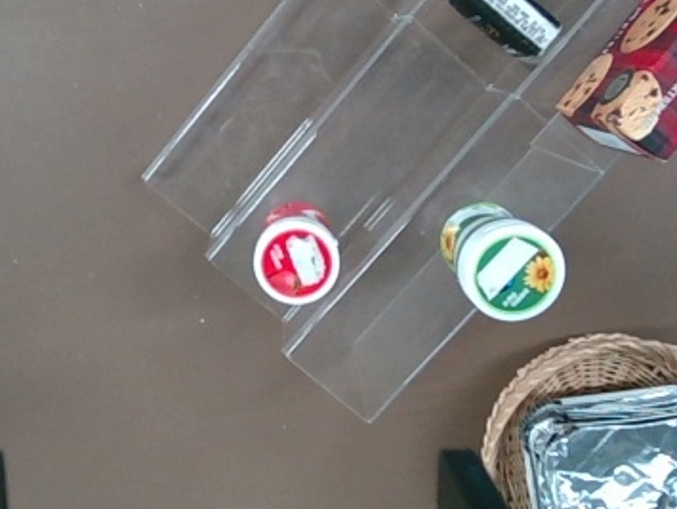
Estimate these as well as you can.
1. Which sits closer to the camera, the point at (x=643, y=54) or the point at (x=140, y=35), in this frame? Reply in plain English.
That would be the point at (x=643, y=54).
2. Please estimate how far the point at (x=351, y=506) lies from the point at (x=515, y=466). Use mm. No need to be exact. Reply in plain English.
About 148 mm apart.
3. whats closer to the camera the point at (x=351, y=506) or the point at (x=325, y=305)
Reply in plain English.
The point at (x=325, y=305) is in front.
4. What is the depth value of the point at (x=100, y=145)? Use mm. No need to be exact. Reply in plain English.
611 mm.
